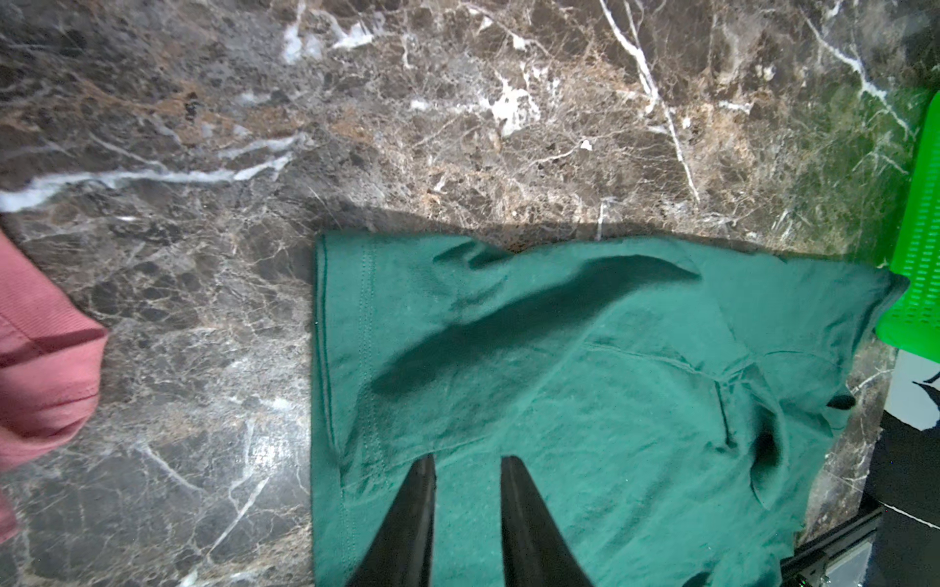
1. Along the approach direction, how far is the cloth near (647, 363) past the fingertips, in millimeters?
156 mm
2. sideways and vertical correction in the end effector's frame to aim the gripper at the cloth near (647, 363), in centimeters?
Right 15.6 cm / down 9.2 cm
